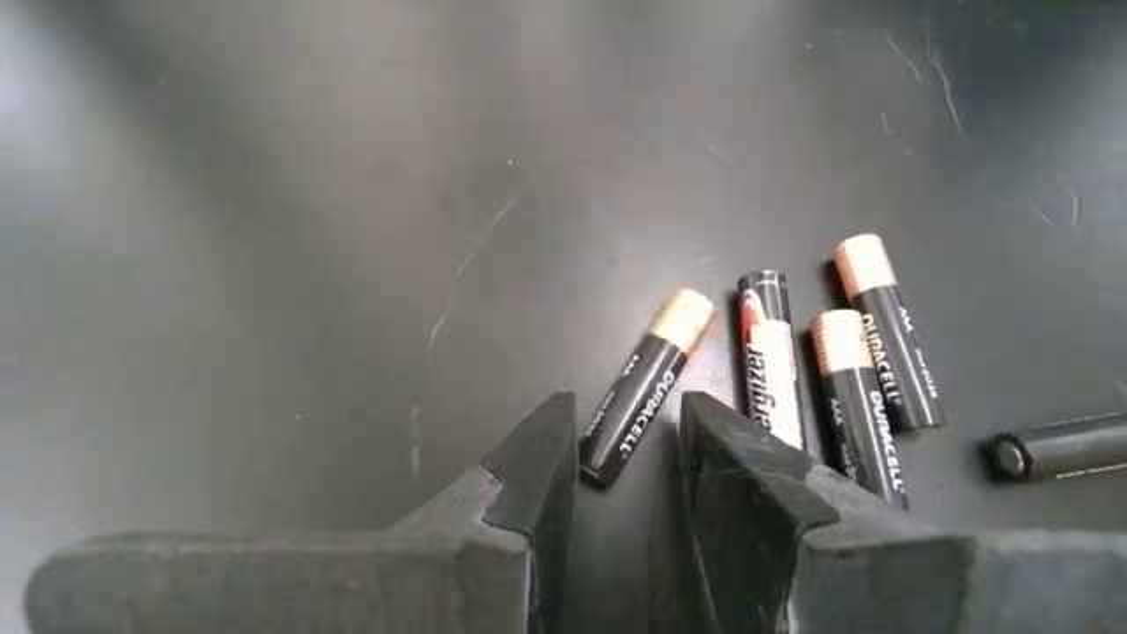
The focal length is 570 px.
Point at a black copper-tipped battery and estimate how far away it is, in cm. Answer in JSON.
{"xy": [863, 263], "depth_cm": 12.2}
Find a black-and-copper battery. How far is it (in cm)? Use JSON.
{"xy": [863, 432], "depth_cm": 10.9}
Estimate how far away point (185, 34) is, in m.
0.156
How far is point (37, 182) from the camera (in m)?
0.139
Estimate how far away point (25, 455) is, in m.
0.116
